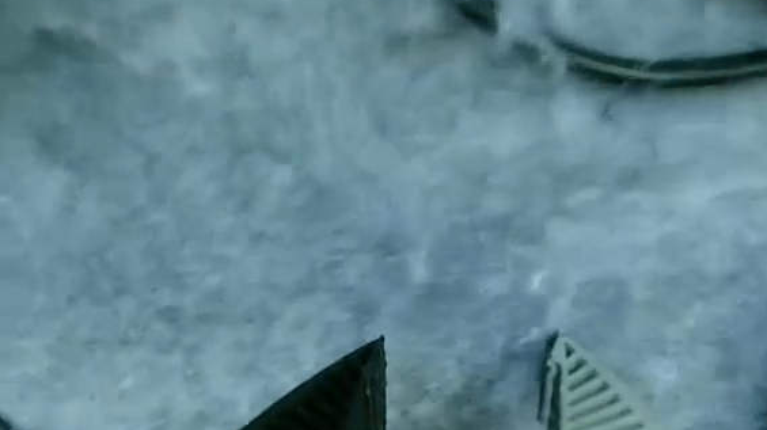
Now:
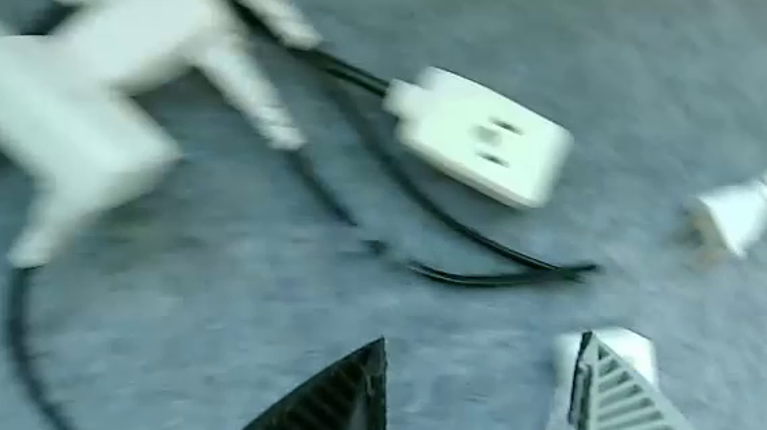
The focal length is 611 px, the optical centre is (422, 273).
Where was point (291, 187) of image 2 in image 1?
out of view
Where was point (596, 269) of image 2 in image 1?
out of view
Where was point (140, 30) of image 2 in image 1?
out of view
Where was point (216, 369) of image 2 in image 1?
[186, 293]
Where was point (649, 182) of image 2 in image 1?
out of view
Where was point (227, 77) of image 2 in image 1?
out of view
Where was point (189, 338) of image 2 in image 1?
[121, 242]
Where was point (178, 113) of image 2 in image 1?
out of view
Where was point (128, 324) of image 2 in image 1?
[6, 226]
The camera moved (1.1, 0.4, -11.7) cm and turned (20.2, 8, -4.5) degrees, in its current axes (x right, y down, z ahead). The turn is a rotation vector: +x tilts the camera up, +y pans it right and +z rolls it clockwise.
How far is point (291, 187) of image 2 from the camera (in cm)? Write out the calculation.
In image 1: out of view, so can't triangulate
Depth by eye ≈ 21.2 cm
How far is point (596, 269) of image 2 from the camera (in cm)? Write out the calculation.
In image 1: out of view, so can't triangulate
Depth by eye ≈ 22.2 cm
